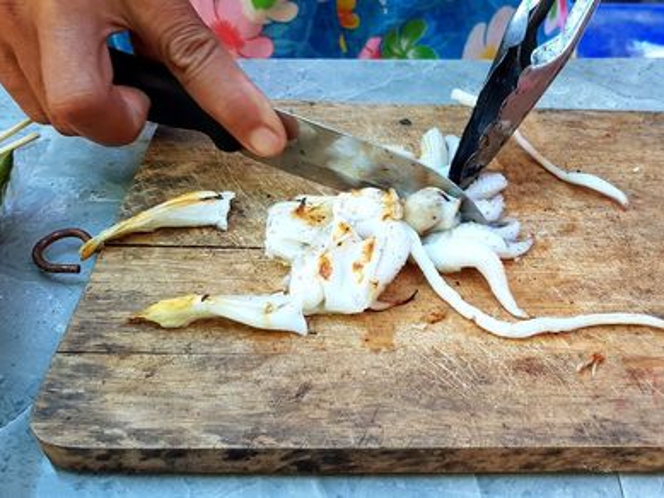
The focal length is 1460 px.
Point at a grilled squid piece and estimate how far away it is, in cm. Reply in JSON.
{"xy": [565, 323], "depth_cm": 76.6}
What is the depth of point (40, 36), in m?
0.738
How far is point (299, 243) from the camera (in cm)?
79.3
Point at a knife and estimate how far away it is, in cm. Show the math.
Position in the image: (302, 140)
Opposite edges: (115, 79), (487, 222)
Size in the image = √((487 - 115)² + (222 - 79)²) = 399 px
Real size ≈ 22.2 cm
Distance from the camera = focal length · real size / size in the image = 1460 · 22.2 / 399 = 81.2 cm
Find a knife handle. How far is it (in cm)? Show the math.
Position in the image: (168, 98)
Opposite edges: (111, 53), (236, 150)
Size in the image = √((236 - 111)² + (150 - 53)²) = 158 px
Real size ≈ 8.4 cm
Distance from the camera = focal length · real size / size in the image = 1460 · 8.4 / 158 = 77.6 cm
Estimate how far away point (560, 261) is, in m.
0.816
